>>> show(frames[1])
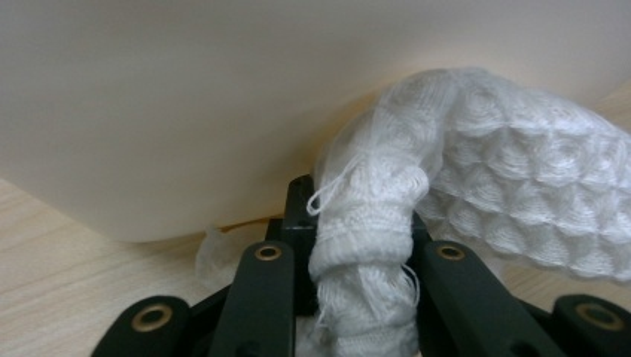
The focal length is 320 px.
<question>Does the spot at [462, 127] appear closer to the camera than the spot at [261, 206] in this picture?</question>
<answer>yes</answer>
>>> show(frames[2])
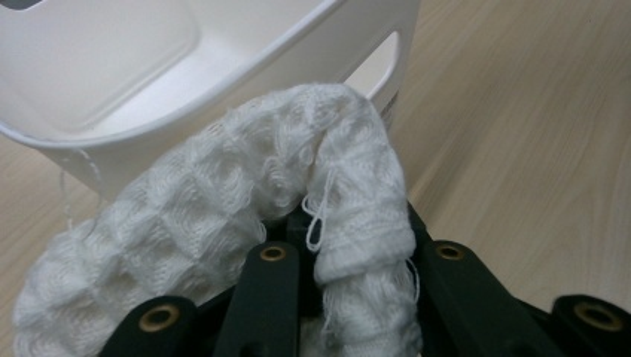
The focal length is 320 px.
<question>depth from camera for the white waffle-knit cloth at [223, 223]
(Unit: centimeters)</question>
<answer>8.2 cm</answer>
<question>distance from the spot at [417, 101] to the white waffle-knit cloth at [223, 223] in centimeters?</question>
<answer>23.0 cm</answer>
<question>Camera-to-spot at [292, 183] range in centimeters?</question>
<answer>8.5 cm</answer>
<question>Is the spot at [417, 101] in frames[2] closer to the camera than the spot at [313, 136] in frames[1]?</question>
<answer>no</answer>
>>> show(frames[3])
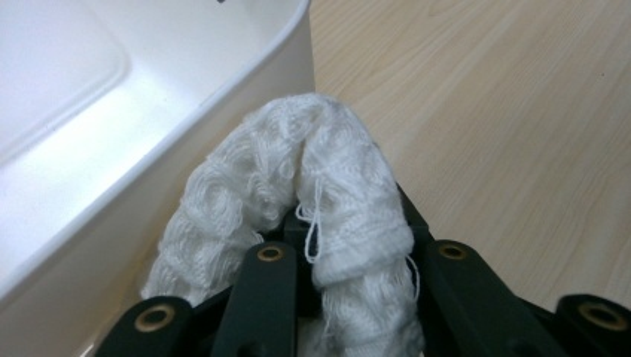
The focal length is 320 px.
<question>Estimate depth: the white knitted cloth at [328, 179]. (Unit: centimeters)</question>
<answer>7.8 cm</answer>
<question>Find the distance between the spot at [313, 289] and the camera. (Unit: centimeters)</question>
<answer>7.5 cm</answer>
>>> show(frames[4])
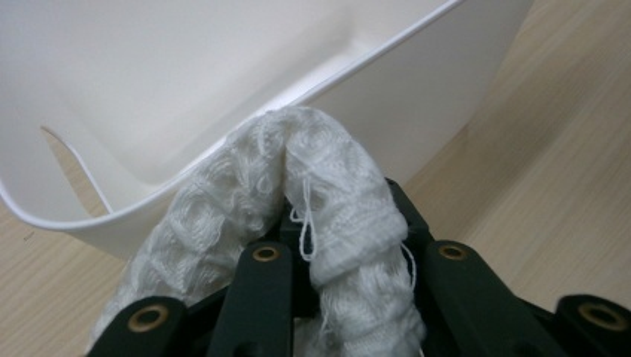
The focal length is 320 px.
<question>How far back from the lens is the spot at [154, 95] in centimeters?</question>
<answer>29.4 cm</answer>
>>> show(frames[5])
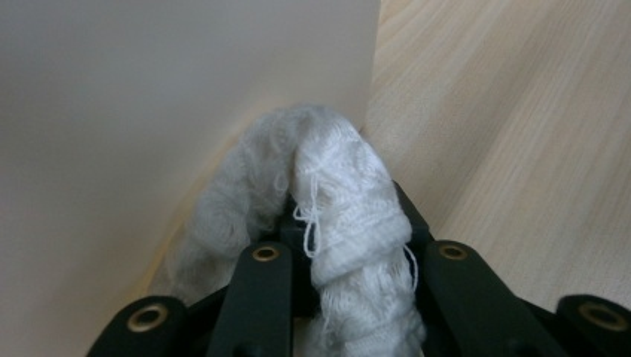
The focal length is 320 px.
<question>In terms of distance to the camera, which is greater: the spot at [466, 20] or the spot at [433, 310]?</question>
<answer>the spot at [466, 20]</answer>
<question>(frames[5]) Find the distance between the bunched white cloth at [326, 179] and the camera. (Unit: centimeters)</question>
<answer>7.7 cm</answer>
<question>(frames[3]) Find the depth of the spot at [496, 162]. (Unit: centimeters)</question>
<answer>22.0 cm</answer>
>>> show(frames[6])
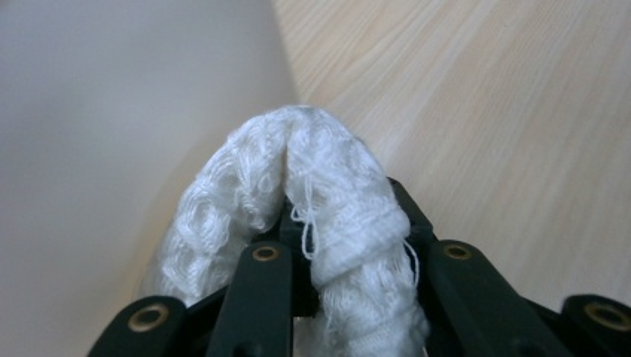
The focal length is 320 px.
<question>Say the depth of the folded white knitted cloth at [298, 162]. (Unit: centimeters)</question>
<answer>8.2 cm</answer>
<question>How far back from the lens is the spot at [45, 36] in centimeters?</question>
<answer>30.0 cm</answer>
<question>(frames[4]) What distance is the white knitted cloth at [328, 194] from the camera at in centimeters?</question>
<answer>7.5 cm</answer>
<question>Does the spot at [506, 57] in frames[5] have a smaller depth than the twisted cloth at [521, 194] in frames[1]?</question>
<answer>no</answer>
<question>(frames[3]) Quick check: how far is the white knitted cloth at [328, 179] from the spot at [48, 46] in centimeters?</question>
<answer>28.6 cm</answer>
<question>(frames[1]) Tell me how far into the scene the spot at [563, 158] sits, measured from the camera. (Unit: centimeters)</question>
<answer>7.8 cm</answer>
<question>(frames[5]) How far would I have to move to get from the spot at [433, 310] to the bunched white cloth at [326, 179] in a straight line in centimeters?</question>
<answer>3.6 cm</answer>
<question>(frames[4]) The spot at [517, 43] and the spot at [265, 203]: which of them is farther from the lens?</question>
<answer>the spot at [517, 43]</answer>
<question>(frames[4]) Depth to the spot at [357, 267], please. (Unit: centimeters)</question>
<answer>6.9 cm</answer>
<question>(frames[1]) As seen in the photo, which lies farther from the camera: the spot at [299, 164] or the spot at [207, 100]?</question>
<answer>the spot at [299, 164]</answer>
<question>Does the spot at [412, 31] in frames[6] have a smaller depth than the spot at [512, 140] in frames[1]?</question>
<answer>no</answer>
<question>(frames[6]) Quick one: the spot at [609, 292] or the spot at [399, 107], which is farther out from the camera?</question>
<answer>the spot at [399, 107]</answer>
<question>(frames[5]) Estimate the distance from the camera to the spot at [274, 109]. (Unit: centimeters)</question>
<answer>9.0 cm</answer>
